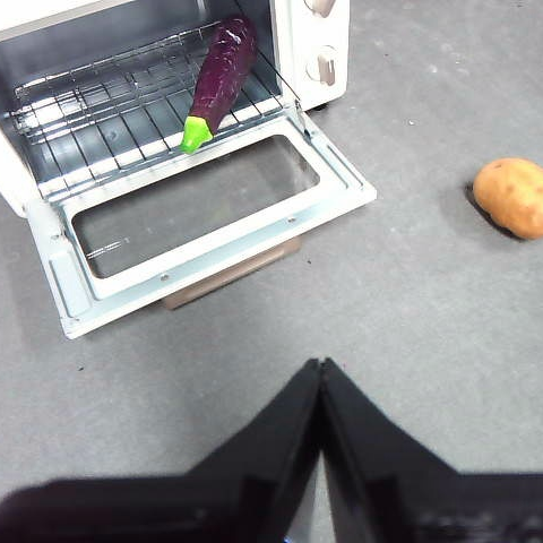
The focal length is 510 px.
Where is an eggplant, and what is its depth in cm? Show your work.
Pixel: (222, 77)
Opposite edges: (197, 78), (239, 93)
Span in the image = √((239 − 197)² + (93 − 78)²) = 45 px
True span ≈ 4.0 cm
Depth = focal length × true span / span in the image = 510 × 4.0 / 45 = 45.3 cm
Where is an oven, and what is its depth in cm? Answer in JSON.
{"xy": [324, 45], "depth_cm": 51.6}
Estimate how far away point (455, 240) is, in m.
0.504
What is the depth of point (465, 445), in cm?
39.8
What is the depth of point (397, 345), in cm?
44.4
